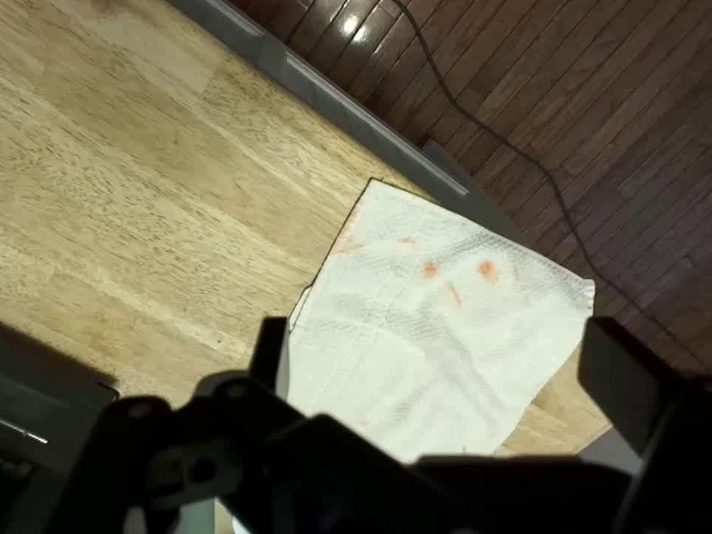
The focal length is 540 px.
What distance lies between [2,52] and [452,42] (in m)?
1.101

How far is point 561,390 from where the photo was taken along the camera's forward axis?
585 millimetres

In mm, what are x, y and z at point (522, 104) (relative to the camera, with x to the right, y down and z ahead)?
(415, -408, 1383)

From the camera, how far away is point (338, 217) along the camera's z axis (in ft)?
1.530

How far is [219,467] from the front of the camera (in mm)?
113

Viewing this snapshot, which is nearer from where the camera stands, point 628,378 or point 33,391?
point 628,378

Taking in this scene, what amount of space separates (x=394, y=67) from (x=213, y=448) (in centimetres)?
131.4

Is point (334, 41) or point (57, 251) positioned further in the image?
point (334, 41)

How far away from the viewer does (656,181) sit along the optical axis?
5.001ft

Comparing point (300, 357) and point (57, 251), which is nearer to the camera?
point (57, 251)

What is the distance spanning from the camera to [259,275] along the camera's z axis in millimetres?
486

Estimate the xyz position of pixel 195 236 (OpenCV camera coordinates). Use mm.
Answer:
(-138, -26, 462)

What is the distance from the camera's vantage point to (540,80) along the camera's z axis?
1358mm

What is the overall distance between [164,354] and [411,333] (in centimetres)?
23.9

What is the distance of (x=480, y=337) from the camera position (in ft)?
1.759

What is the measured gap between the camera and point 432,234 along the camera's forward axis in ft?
1.570

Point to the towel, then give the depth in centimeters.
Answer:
(406,334), 52.6 centimeters

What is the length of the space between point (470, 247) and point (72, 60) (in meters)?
0.349
